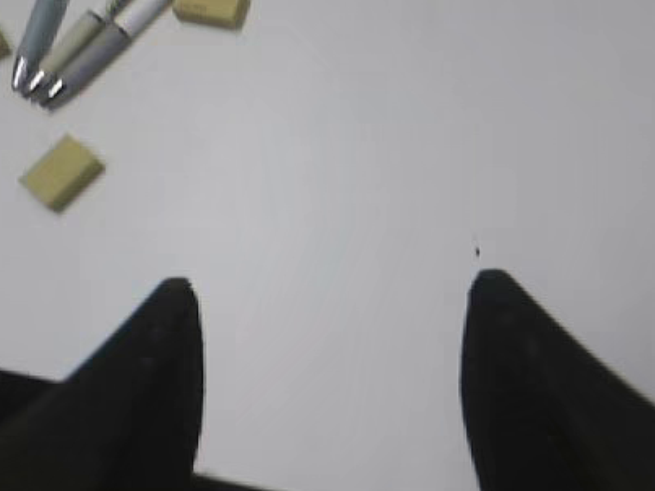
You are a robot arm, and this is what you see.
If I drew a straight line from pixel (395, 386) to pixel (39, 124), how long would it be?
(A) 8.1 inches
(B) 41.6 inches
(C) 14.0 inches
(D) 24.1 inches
A
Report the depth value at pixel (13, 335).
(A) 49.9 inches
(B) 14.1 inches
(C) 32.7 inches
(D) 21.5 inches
B
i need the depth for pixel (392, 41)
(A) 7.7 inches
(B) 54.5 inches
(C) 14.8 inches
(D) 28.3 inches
C
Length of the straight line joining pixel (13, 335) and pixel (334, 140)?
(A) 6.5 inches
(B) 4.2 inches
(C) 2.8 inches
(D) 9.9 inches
A
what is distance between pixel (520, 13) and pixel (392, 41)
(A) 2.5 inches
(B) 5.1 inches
A
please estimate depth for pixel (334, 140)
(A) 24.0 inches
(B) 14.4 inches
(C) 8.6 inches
B
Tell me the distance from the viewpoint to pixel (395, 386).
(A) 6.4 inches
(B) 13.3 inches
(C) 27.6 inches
B
